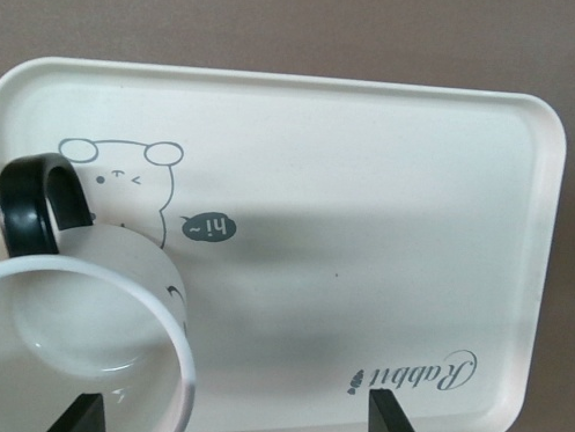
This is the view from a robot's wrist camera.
viewer distance to the cream tray at (358, 204) (inches) ... 10.0
additional distance the point at (496, 251) beyond the white cup at (44, 379) (inches) ... 3.0
the cream tray at (358, 204) to the white cup at (44, 379) straight line (inches) ... 7.2
camera depth of the point at (564, 171) (inches) ... 11.1
range to the point at (567, 332) (inches) ... 11.9
proximity winner the point at (78, 9) vs the point at (311, 341) ... point at (78, 9)
